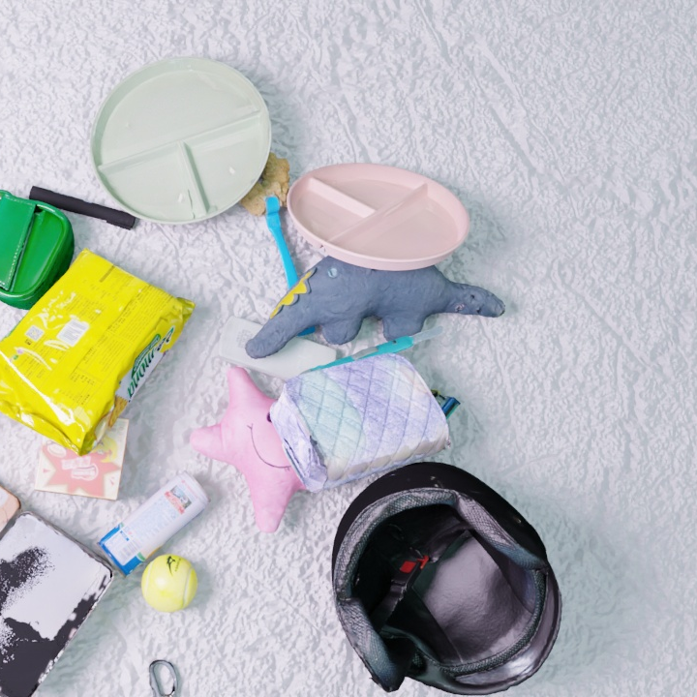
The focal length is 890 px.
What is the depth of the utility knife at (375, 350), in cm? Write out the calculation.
Edges: (310, 371), (441, 328)
Physical size parallel to the image plane ≈ 17.2 cm
Size in pixels = sqrt((441 - 310)^2 + (371 - 328)^2) = 138 px
Distance from the camera = focal length * physical size / size in pixels = 890 * 17.2 / 138 = 110.9 cm
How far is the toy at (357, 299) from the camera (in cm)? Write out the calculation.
Edges: (246, 343), (505, 307)
Physical size parallel to the image plane ≈ 32.9 cm
Size in pixels = sqrt((505 - 246)^2 + (343 - 307)^2) = 261 px
Distance from the camera = focal length * physical size / size in pixels = 890 * 32.9 / 261 = 112.2 cm
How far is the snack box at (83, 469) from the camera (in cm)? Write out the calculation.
Edges: (37, 458), (124, 458)
Physical size parallel to the image plane ≈ 10.0 cm
Size in pixels = 124 - 37 = 87 px
Distance from the camera = focal length * physical size / size in pixels = 890 * 10.0 / 87 = 102.3 cm
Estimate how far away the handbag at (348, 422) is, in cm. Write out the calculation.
Edges: (282, 444), (435, 397)
Physical size parallel to the image plane ≈ 18.8 cm
Size in pixels = sqrt((435 - 282)^2 + (444 - 397)^2) = 160 px
Distance from the camera = focal length * physical size / size in pixels = 890 * 18.8 / 160 = 104.6 cm
